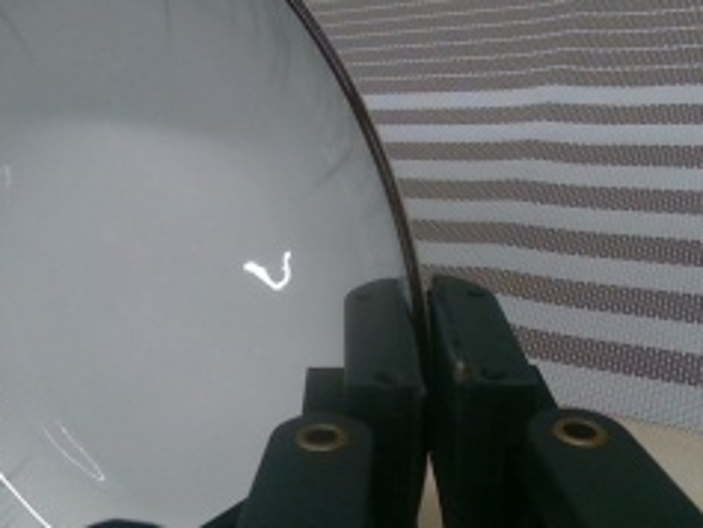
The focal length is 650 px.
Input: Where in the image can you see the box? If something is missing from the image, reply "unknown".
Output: unknown
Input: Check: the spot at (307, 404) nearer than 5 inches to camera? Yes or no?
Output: yes
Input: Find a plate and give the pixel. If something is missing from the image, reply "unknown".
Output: (96, 223)
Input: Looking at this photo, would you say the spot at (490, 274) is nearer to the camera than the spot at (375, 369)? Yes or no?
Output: no
